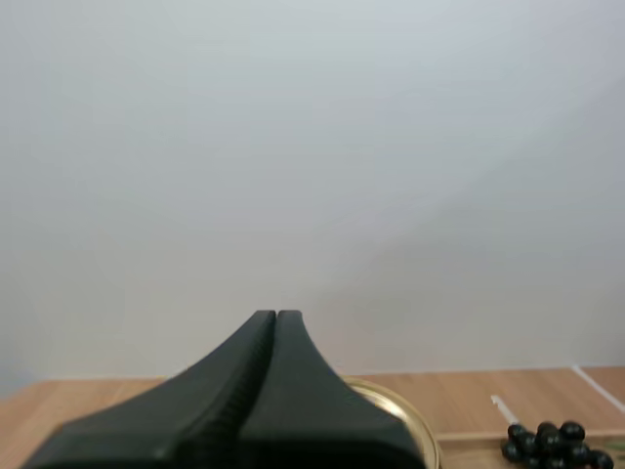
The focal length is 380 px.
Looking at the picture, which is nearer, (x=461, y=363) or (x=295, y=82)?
(x=295, y=82)

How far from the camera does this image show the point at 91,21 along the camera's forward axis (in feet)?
1.35

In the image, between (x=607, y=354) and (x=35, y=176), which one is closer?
(x=35, y=176)

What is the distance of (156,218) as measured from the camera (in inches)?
19.05

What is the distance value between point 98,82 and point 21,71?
8.1 cm

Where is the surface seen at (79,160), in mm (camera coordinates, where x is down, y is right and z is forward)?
(-88, -290, 455)

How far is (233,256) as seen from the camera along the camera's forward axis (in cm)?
50.8

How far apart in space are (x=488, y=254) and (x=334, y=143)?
26.9 cm

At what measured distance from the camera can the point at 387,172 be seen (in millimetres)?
490

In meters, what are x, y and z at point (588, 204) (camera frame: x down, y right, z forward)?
(-0.040, 0.375, 0.524)

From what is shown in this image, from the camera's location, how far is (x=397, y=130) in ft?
1.56

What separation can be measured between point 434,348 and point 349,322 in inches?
5.49

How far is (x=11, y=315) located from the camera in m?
0.51

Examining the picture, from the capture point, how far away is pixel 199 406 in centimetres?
6.1

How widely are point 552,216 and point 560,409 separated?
0.26m

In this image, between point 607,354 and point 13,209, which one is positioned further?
point 607,354

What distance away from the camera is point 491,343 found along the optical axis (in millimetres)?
577

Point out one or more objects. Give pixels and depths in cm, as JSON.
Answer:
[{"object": "grapes", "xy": [547, 443], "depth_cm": 36.5}]
